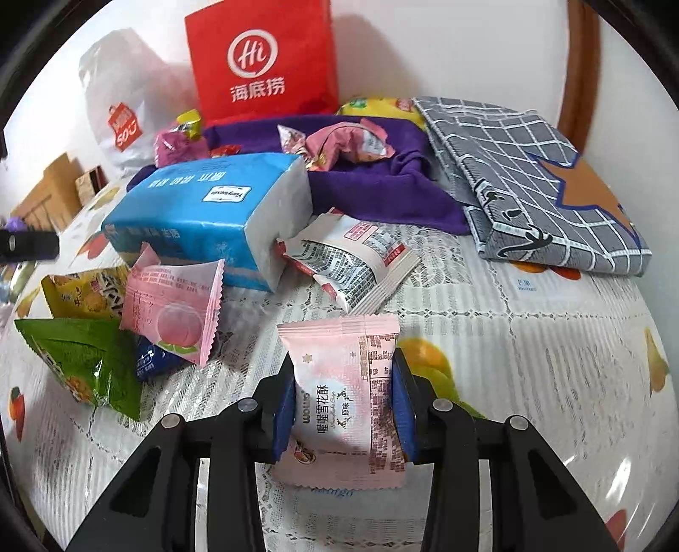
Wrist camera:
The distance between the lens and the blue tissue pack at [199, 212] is 0.121 metres.
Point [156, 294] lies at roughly 0.105 metres from the camera.
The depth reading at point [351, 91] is 0.383 metres.
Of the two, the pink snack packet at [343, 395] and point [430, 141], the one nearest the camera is the pink snack packet at [343, 395].
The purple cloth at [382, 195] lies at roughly 0.183 metres from the camera.
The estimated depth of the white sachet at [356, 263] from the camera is 0.141 metres.
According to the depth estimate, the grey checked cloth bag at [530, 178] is 0.220 metres from the camera.
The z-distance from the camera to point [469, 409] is 0.104 metres.
